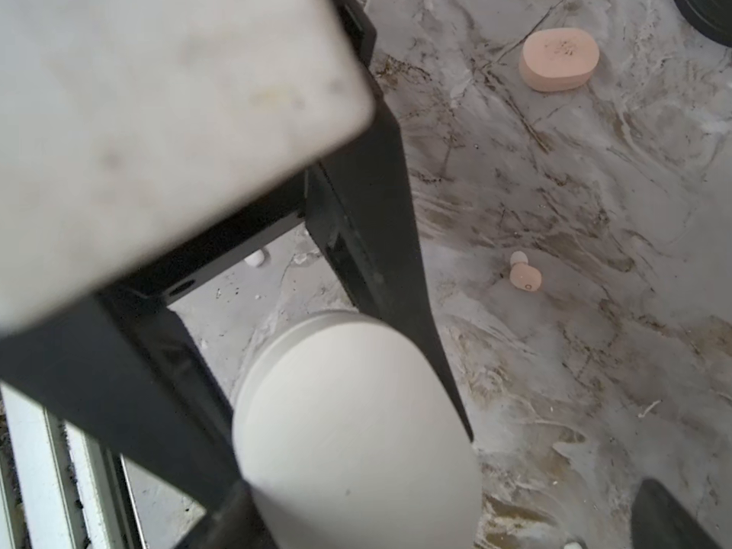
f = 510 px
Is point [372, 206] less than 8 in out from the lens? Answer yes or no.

yes

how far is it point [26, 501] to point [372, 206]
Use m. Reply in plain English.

Taking depth into account, point [26, 501] and point [372, 206] are 0.332 m apart.

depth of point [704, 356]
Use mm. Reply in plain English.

The z-distance from the camera to point [704, 356] is 323 mm.

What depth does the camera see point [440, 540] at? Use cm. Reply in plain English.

The distance between the lens and point [440, 540] is 10.8 cm.

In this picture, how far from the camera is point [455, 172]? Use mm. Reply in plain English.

The estimated depth of point [455, 172] from the camera is 365 mm.

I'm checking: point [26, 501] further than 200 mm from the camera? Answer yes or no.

yes

